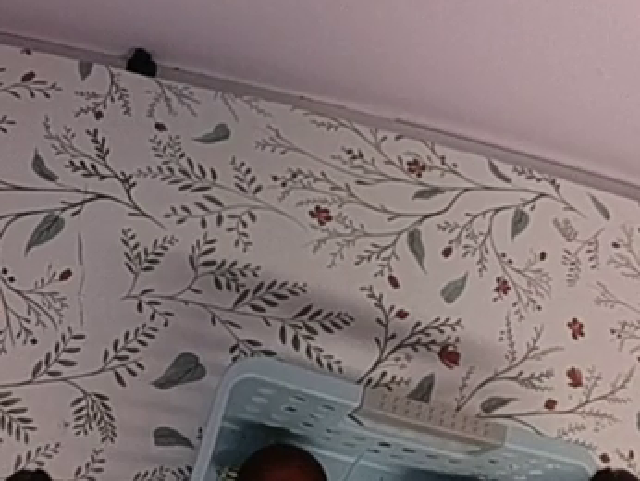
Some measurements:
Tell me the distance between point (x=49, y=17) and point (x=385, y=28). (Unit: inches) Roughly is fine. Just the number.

10

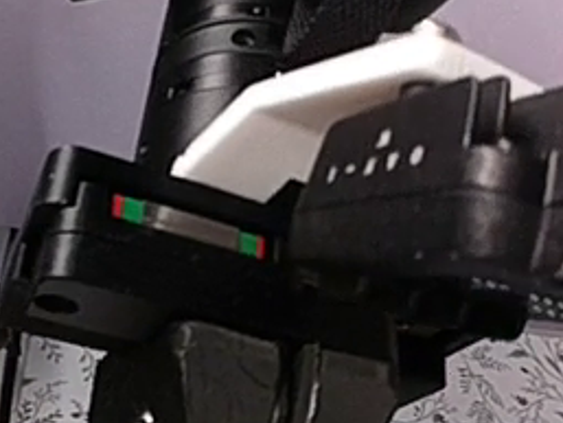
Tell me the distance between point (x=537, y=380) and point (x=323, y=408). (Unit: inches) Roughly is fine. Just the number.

29

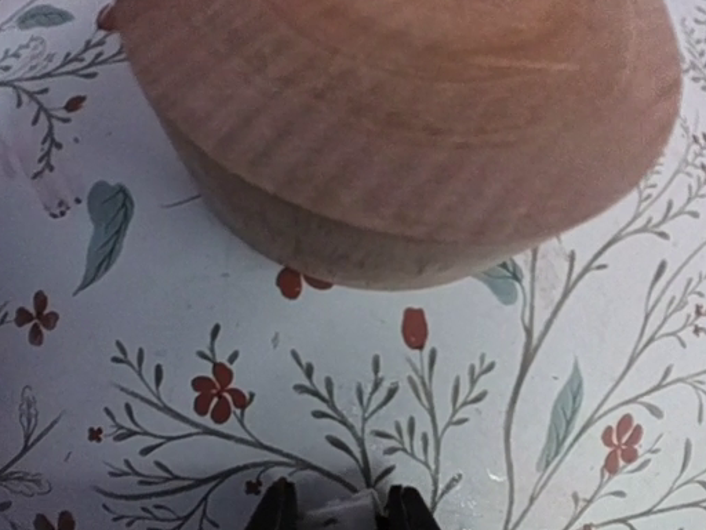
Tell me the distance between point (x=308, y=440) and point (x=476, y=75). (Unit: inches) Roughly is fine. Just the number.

3

